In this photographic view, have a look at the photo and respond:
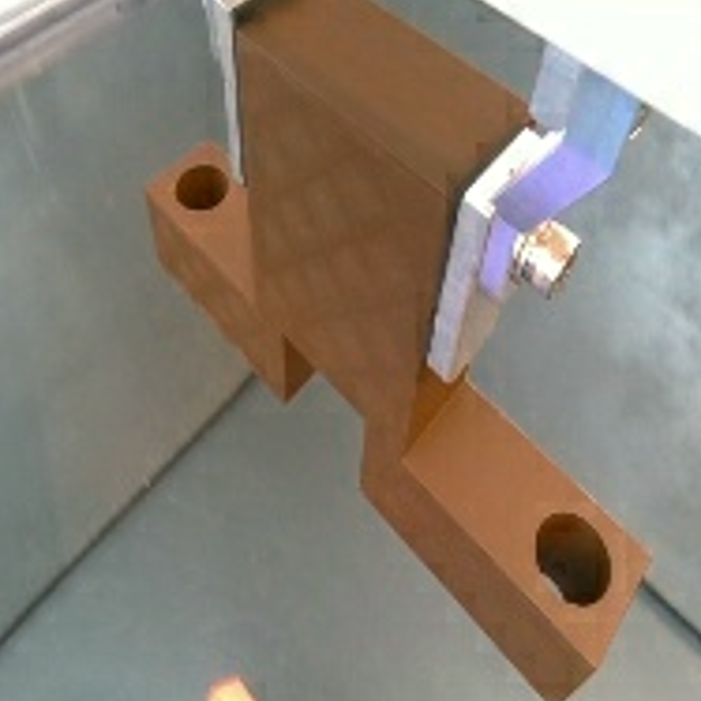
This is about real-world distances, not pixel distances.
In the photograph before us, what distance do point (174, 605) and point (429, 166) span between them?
1.031ft

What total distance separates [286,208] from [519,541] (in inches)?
3.70

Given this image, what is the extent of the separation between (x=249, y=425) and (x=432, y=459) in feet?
0.901

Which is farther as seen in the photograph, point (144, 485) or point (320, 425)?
point (320, 425)

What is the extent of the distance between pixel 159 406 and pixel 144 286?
6.3 centimetres

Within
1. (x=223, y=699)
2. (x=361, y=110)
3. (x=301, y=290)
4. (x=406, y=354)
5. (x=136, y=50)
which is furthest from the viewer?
(x=136, y=50)

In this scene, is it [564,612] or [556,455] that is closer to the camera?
[564,612]

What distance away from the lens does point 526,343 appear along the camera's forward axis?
0.417 metres

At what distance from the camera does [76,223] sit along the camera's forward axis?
36.6 cm

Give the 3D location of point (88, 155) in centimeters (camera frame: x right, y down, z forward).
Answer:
(-16.9, -9.4, 36.8)

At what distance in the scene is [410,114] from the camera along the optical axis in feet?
0.420

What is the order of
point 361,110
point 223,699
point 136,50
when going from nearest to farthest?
point 361,110, point 223,699, point 136,50

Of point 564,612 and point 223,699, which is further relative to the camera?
point 223,699

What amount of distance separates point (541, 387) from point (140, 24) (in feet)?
1.080

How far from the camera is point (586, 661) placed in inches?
5.96

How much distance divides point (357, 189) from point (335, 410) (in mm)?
314

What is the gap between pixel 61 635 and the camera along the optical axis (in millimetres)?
352

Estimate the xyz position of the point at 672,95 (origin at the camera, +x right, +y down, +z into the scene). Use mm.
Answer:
(37, -22, 69)

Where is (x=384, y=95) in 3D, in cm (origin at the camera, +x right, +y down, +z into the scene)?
(0.7, -4.2, 13.1)

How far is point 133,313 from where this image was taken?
1.278ft

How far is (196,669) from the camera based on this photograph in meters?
0.348

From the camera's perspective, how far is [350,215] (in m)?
0.139

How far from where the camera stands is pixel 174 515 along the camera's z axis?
39.4 centimetres
